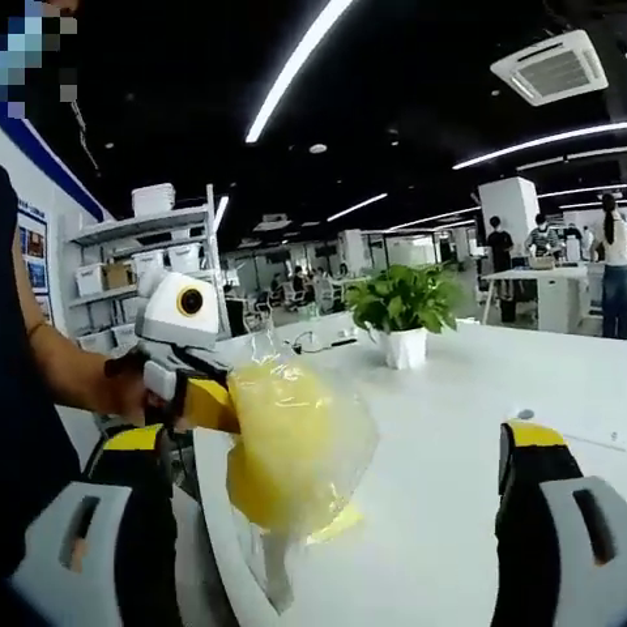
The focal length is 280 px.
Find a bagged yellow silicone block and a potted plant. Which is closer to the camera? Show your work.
Bagged yellow silicone block: at (299, 457), depth ≈ 10.4 cm
Potted plant: at (404, 303), depth ≈ 77.0 cm
Depths: 10.4 < 77.0
Closer: bagged yellow silicone block
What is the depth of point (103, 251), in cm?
254.1
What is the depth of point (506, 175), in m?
4.182
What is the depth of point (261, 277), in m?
5.618
